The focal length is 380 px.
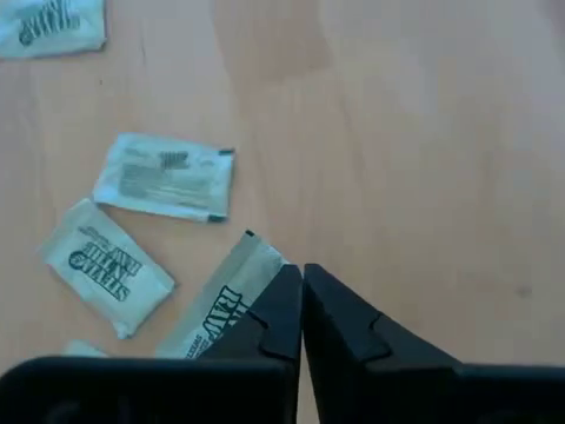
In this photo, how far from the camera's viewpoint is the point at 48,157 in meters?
0.17

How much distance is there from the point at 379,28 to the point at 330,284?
5.05 inches

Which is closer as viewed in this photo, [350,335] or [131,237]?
[350,335]

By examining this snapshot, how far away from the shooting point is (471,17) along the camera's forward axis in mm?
168

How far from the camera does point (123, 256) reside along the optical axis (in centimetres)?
16.0

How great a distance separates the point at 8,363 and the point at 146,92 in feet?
0.45

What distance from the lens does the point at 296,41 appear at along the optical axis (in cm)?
17.0

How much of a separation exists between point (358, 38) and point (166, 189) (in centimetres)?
10.6

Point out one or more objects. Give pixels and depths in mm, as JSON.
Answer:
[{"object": "flat green-and-white paper packet", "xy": [217, 309], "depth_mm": 157}, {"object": "wooden table", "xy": [438, 154], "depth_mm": 161}]

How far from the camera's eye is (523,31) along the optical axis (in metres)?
0.17

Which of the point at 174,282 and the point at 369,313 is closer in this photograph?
the point at 369,313

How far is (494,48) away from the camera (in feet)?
0.55

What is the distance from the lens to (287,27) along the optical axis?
17.1 cm

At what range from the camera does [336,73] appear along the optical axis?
6.60 inches

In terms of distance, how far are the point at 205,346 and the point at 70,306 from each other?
0.06 metres

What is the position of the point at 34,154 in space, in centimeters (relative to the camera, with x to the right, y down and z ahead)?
(-11.6, -2.7, 16.9)

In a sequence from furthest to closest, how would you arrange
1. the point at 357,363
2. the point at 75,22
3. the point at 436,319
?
the point at 75,22
the point at 436,319
the point at 357,363

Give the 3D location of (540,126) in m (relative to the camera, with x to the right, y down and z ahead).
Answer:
(0.104, -0.034, 0.161)
